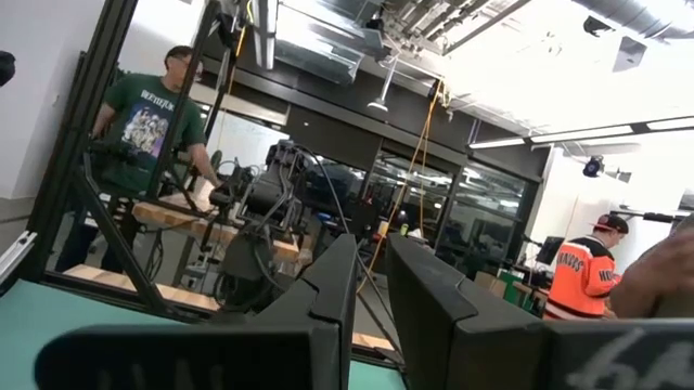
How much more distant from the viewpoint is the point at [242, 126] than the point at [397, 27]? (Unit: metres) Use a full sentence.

The extra depth of the point at [242, 126] over the point at [397, 27] is 0.60 m.

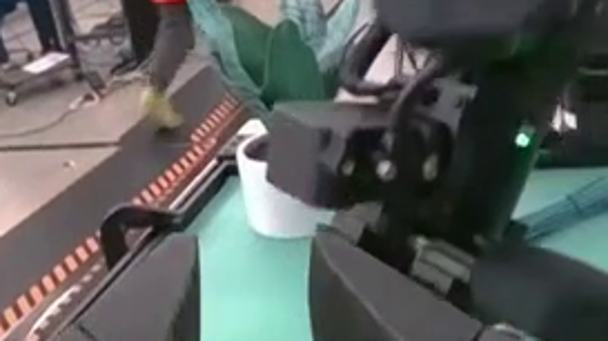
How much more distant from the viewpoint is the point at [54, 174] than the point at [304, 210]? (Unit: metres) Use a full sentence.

The extra depth of the point at [54, 174] over the point at [304, 210] is 2.39 m.

